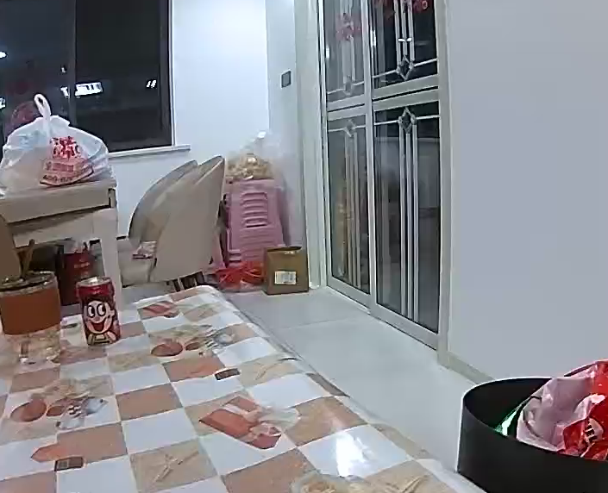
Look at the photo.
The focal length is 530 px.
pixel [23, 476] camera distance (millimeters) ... 357
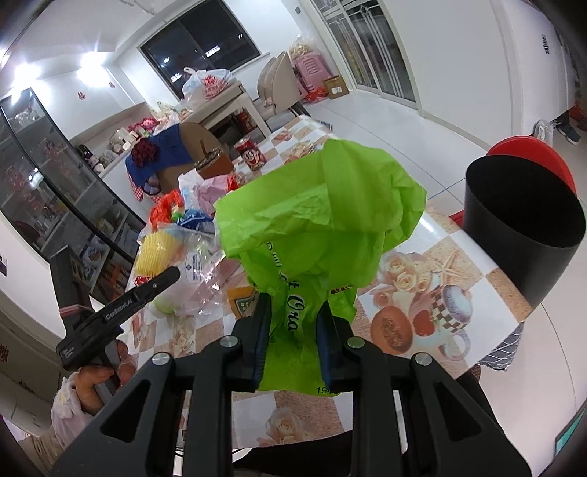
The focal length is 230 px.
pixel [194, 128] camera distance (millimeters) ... 1037
